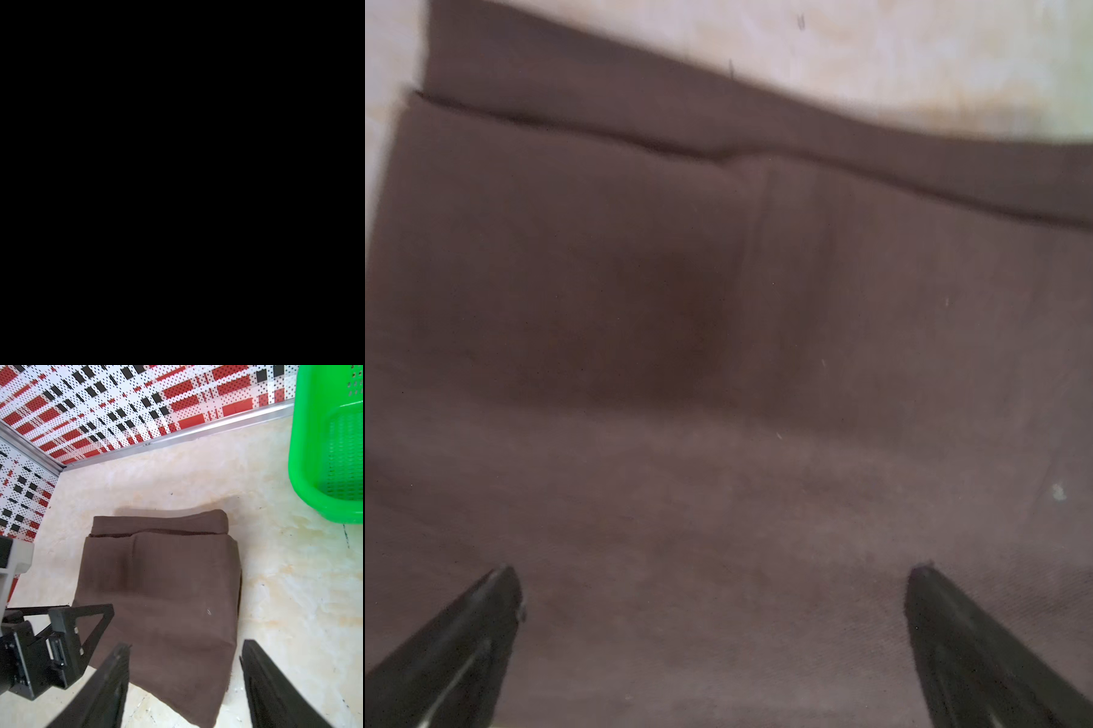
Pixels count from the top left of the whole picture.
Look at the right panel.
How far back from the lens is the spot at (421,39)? 19.2 centimeters
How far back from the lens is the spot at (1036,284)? 18.0 centimeters
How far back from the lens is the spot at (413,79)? 19.0 centimeters
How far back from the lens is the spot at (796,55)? 21.8 centimeters
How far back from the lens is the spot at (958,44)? 23.4 centimeters
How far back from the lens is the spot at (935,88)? 22.9 centimeters
